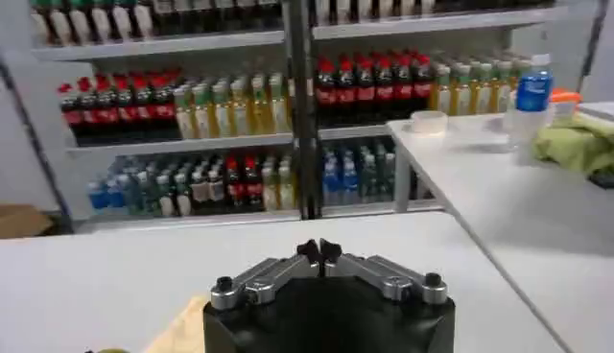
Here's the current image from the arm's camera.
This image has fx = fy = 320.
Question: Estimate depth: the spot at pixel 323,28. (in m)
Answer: 1.061 m.

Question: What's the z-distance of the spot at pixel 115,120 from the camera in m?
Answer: 1.192 m.

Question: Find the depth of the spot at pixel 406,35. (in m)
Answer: 1.347 m.

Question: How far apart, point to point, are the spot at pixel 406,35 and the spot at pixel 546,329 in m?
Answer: 1.309 m.

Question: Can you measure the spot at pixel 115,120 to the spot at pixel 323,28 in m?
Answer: 0.841 m.

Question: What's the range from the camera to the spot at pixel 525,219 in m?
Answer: 0.476 m.

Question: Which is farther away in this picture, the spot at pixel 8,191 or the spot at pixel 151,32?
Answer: The spot at pixel 8,191.

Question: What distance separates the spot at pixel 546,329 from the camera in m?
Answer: 0.304 m.

